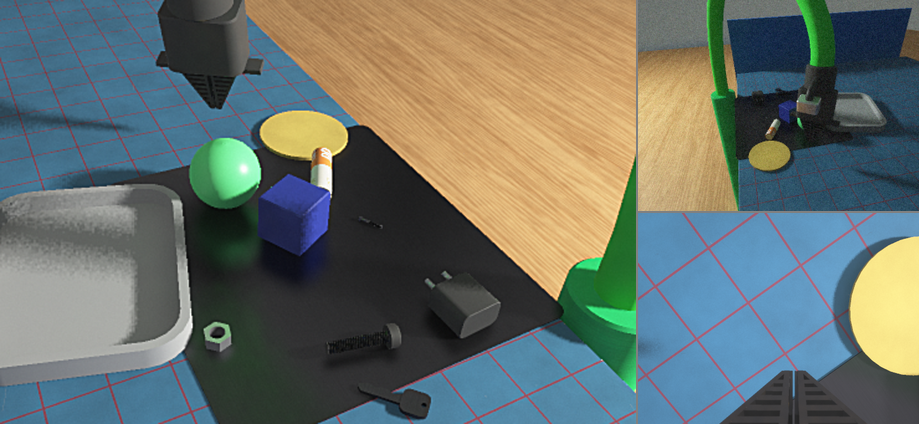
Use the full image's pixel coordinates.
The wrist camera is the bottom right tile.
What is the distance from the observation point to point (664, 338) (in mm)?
156

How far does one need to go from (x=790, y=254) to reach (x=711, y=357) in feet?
0.304

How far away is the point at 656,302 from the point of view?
0.504ft

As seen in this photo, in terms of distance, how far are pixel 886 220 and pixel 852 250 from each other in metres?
0.031

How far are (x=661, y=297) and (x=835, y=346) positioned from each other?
12.8 cm

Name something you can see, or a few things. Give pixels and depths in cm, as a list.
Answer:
- coaster (916, 305): 14.2 cm

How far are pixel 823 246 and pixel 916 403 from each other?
0.139 meters

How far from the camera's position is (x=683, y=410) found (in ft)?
0.532

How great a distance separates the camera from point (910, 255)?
13.8 cm

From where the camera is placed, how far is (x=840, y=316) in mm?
150

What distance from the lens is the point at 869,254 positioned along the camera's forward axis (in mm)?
144

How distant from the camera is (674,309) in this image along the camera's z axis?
15.4cm

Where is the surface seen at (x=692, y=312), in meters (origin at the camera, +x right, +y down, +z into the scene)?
(-0.060, -0.004, 0.153)

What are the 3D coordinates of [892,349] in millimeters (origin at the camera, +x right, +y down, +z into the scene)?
(83, 23, 146)

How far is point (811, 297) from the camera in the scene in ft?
0.489
